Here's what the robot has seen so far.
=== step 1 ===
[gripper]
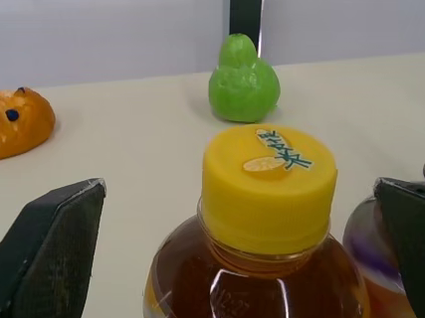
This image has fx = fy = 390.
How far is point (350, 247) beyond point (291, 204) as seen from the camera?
4.5 centimetres
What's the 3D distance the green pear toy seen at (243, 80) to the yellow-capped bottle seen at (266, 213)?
32.9 centimetres
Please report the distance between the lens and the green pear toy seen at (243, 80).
38.8 centimetres
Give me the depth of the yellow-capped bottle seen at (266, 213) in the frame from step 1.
7.2 centimetres
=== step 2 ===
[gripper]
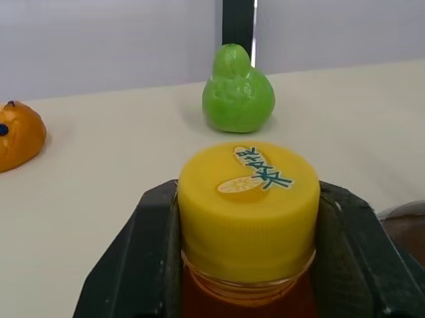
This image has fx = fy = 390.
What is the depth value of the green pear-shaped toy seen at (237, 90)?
38.2 centimetres
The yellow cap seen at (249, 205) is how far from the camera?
7.7 centimetres
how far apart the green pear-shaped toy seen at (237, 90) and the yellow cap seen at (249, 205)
31.4 centimetres
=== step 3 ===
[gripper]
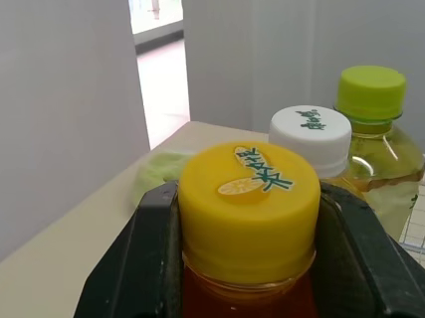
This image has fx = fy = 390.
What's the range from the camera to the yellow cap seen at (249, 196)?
7.9 centimetres
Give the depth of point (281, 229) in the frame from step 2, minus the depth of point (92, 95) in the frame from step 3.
-78.6 centimetres
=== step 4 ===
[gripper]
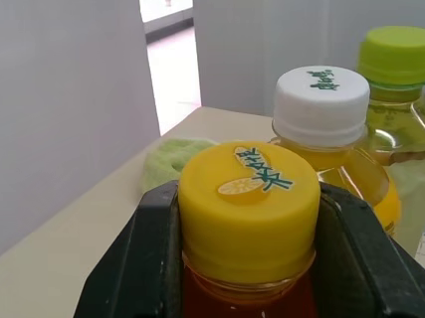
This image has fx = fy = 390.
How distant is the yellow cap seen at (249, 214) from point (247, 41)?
87.8 centimetres
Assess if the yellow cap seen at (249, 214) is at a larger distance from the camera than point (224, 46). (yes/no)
No
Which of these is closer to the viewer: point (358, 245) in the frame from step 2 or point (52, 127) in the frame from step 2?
Point (358, 245) in the frame from step 2
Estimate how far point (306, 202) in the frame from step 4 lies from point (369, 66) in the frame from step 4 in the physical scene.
10.2 centimetres
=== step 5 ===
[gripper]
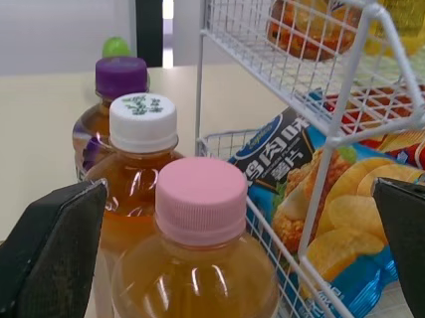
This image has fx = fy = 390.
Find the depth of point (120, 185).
17.4 centimetres
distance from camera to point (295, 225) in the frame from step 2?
7.7 centimetres
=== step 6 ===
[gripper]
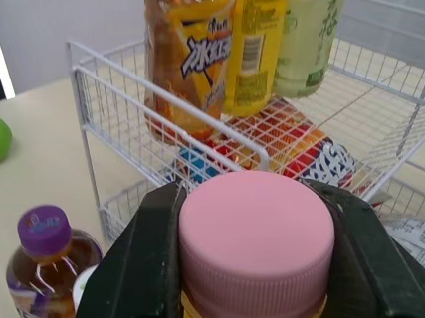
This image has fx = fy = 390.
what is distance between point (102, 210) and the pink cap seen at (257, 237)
32.7 centimetres
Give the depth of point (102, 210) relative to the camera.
37.8 centimetres
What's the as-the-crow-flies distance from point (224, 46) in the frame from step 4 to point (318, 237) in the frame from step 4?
91.2 centimetres
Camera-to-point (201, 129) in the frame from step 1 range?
39.7 centimetres
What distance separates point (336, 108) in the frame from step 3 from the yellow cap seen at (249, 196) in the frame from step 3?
12.7 centimetres
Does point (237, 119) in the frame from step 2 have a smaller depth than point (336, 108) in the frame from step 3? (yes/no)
No
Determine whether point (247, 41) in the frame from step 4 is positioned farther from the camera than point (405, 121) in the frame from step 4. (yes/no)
Yes
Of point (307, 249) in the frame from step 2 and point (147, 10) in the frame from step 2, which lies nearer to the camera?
Point (307, 249) in the frame from step 2
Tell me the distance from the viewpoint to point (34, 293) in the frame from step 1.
6.2 centimetres
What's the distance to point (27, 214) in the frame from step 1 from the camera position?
7.3 centimetres
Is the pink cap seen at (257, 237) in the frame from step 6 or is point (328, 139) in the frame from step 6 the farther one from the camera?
Point (328, 139) in the frame from step 6
